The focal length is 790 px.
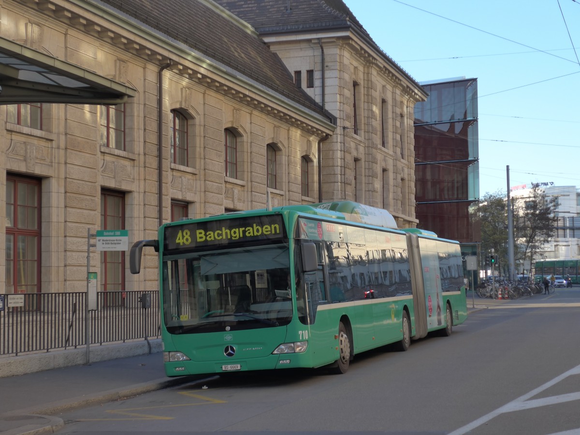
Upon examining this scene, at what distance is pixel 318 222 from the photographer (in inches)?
546

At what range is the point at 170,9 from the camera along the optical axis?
89.0ft

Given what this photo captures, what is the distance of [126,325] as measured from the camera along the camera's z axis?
59.3 feet

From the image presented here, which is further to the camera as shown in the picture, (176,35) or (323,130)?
(323,130)

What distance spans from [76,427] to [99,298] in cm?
763

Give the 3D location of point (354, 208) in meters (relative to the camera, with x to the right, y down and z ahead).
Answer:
(1.36, -0.19, 16.78)

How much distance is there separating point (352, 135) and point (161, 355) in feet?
70.0

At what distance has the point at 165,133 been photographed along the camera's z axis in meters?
23.3

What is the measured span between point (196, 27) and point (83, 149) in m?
10.1

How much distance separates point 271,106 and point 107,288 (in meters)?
11.2

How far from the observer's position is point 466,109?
65812 mm

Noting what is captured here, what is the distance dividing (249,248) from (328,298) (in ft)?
5.94

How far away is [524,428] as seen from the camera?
801 cm

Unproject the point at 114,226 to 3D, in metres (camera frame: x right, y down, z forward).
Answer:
(-4.76, 0.24, 21.52)

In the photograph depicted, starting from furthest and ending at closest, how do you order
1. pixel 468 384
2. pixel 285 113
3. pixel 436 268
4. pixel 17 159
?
1. pixel 285 113
2. pixel 436 268
3. pixel 17 159
4. pixel 468 384

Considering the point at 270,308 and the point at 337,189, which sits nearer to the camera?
the point at 270,308

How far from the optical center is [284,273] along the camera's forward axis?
12.5 meters

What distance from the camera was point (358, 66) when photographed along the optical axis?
38.3m

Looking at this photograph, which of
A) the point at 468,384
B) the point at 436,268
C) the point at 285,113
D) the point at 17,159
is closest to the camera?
the point at 468,384

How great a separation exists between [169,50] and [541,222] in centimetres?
5550

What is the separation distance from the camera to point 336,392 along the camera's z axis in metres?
11.4

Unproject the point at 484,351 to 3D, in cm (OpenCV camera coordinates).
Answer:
(409, 281, 1664)

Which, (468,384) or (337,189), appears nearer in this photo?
(468,384)
